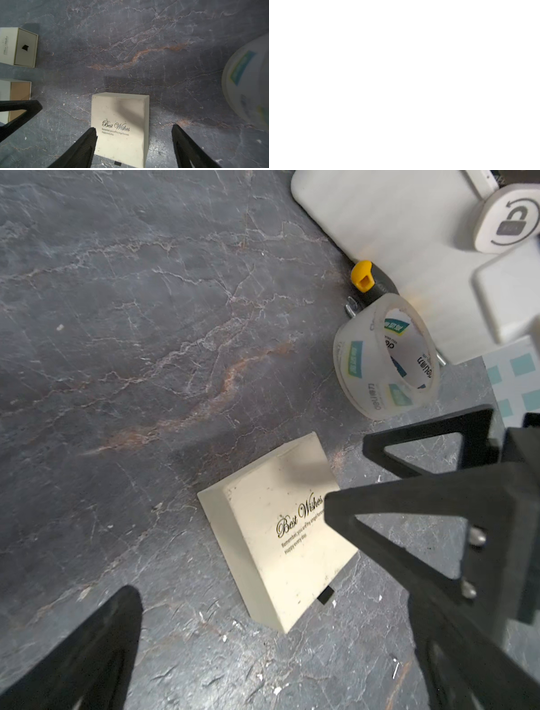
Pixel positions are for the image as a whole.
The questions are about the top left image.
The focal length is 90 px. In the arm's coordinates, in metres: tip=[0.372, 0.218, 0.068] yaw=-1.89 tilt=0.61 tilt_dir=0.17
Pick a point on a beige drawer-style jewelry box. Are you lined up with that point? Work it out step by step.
Beige drawer-style jewelry box: pixel (119, 123)
Going straight down, the gripper lands at: (138, 127)
Error right in the image ≈ -0.026 m
Error up in the image ≈ 0.002 m
Image right, in the arm's axes = (cos(yaw), sin(yaw)) = (cos(-1.89), sin(-1.89)) = (-0.314, -0.949)
Image up, in the arm's axes = (-sin(yaw), cos(yaw)) = (0.949, -0.314)
Move = error right × image right + error up × image up = -0.026 × (-0.314, -0.949) + 0.002 × (0.949, -0.314) = (0.010, 0.024) m
Goal = tip + move = (0.372, 0.218) + (0.010, 0.024) = (0.382, 0.242) m
Distance to move = √(0.010² + 0.024²) = 0.026 m
Lined up (within 0.02 m)? 0.026 ≥ 0.02, so no
